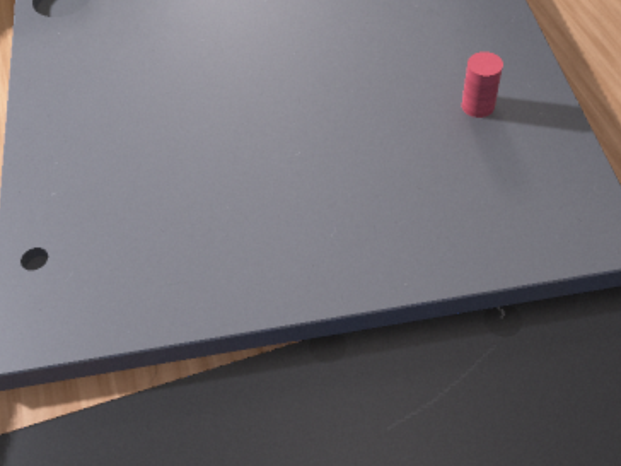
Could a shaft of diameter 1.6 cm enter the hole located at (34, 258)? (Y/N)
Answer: N
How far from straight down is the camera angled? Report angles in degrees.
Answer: 36°
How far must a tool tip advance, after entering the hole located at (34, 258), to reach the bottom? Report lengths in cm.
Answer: 0.4 cm
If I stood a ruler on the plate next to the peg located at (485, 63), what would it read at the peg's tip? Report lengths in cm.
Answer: 1.7 cm
